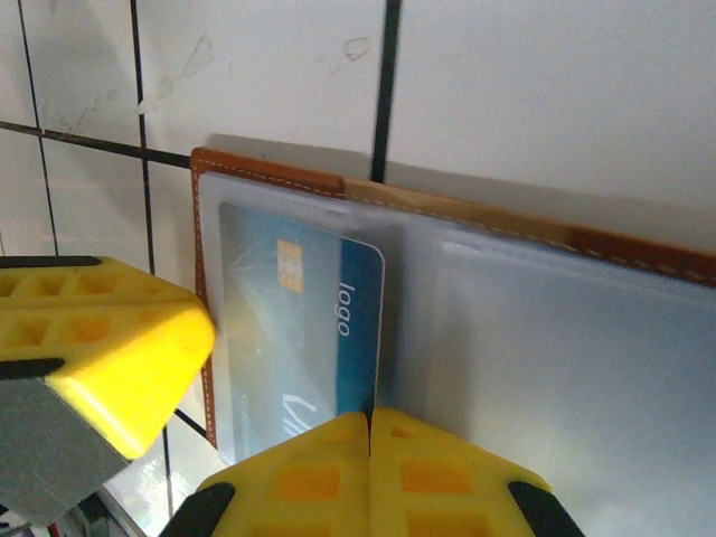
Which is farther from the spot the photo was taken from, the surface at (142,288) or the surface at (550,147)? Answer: the surface at (142,288)
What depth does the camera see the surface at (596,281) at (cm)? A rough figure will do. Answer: 6 cm
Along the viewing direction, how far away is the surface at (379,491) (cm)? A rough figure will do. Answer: 6 cm
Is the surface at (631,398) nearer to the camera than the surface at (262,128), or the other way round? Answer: the surface at (631,398)
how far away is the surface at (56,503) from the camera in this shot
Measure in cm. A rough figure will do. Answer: 11 cm
